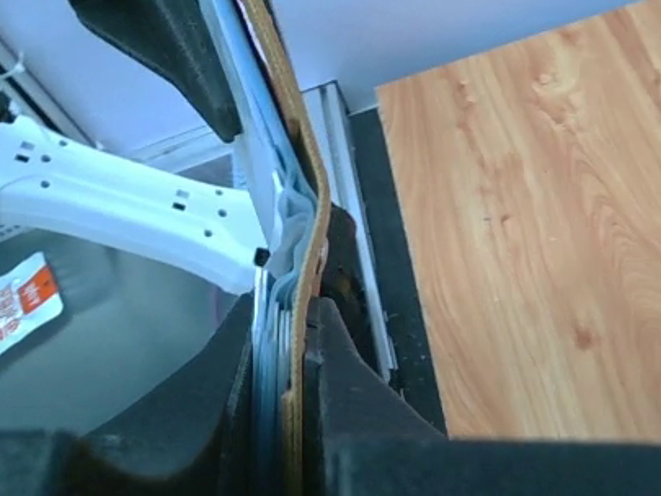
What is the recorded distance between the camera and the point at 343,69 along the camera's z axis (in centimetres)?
77.2

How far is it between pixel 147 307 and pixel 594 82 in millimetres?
482

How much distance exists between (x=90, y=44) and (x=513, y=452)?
29.43 inches

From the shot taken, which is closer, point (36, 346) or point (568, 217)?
point (568, 217)

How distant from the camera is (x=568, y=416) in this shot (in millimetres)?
506

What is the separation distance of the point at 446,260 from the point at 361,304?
8.5 cm

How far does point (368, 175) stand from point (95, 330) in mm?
312

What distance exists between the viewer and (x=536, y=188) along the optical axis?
0.62 m

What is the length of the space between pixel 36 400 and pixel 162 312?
0.14 meters

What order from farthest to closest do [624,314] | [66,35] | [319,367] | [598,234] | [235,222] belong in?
[66,35]
[598,234]
[624,314]
[235,222]
[319,367]

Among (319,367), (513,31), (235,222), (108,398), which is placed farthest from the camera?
(513,31)

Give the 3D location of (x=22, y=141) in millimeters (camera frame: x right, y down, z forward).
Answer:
(-200, -69, 447)

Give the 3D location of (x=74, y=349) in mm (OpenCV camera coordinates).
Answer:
(-252, 100, 689)

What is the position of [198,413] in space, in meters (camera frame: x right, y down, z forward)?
(-0.016, 0.020, 0.084)

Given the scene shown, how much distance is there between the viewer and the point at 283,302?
0.11 metres

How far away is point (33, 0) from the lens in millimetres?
655

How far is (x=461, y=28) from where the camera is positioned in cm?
74.3

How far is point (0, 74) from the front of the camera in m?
0.69

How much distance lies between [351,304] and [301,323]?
17.56 inches

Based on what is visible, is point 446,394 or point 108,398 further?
point 108,398

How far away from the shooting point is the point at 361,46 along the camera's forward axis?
75.0 centimetres

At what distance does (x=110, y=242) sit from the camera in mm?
473

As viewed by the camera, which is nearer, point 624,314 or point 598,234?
point 624,314
